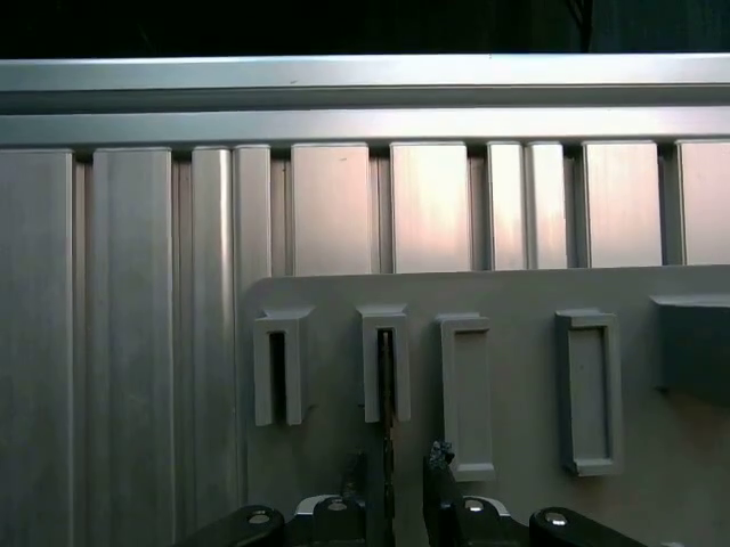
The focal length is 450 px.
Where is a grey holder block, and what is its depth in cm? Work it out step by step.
Position in the image: (589, 348)
Endpoints: (586, 309), (592, 475)
Size in pixels = √((592 − 586)² + (475 − 309)²) = 166 px
Real size ≈ 6.0 cm
Depth = focal length × real size / size in pixels = 450 × 6.0 / 166 = 16.3 cm
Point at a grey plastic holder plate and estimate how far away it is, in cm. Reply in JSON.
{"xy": [533, 367], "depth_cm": 17.3}
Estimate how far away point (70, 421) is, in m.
0.174
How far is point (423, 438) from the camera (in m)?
0.171
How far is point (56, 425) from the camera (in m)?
0.174
